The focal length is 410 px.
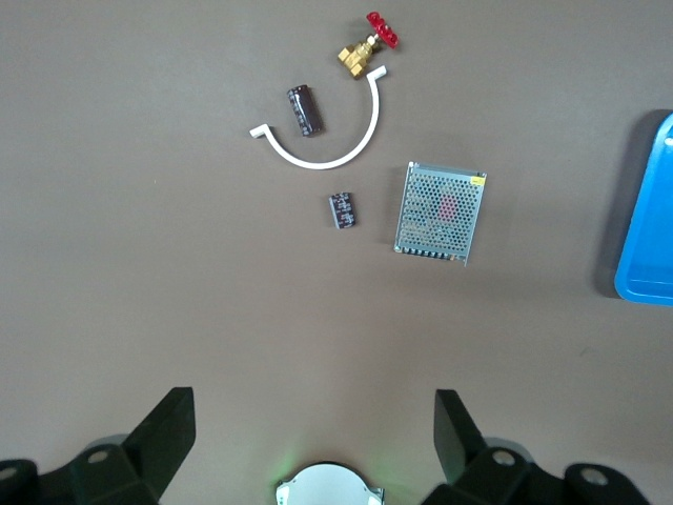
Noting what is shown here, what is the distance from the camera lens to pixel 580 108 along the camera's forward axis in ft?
1.766

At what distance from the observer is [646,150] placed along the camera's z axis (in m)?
0.547

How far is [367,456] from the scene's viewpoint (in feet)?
2.324

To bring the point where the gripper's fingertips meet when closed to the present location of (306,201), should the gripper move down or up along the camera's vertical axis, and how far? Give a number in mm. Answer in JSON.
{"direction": "up", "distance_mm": 143}

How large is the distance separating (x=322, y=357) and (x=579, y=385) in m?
0.415

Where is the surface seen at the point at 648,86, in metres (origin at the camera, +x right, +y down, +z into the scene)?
(0.401, -0.221, 0.526)

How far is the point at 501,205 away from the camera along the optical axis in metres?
0.579

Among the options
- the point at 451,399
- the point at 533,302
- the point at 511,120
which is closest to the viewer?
the point at 451,399

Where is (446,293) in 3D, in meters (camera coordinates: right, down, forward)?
(0.162, 0.055, 0.619)

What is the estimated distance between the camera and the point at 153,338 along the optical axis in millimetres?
672

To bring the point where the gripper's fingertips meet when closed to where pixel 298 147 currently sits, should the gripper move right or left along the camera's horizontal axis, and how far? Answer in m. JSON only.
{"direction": "left", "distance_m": 0.049}

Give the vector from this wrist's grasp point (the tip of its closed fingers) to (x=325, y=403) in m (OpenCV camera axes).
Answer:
(-0.014, 0.184, 0.521)

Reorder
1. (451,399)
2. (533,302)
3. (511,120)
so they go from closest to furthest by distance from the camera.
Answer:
(451,399) → (511,120) → (533,302)

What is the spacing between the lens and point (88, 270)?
64.7cm

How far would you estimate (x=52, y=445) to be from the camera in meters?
0.745

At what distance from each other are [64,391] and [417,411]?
61.7 centimetres

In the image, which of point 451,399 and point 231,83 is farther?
point 231,83

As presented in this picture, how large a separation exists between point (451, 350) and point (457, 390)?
2.91 inches

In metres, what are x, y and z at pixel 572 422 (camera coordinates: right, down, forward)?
(0.383, 0.273, 0.665)

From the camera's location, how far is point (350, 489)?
2.260ft

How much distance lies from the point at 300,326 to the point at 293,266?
100 millimetres

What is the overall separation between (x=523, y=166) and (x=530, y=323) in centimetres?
23.9

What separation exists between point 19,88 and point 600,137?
815mm

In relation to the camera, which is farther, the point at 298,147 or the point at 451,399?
the point at 298,147

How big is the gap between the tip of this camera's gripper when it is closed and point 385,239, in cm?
45.5

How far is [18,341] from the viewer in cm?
68.9
